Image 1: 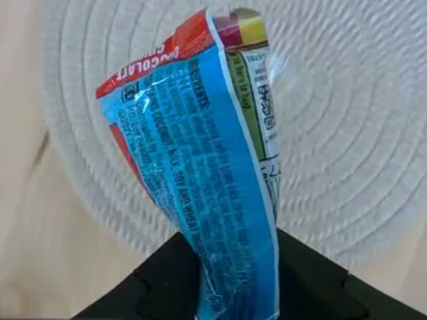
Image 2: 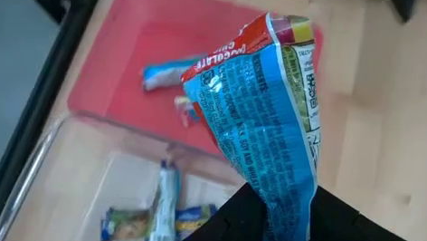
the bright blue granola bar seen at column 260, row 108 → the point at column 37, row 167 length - 39.3 centimetres.
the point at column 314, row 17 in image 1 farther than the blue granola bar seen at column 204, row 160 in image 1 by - 11.4 centimetres.
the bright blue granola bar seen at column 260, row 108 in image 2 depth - 7.3 centimetres.
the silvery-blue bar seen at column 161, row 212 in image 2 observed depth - 32.4 centimetres.
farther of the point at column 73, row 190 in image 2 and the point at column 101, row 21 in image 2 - The point at column 101, row 21 in image 2.
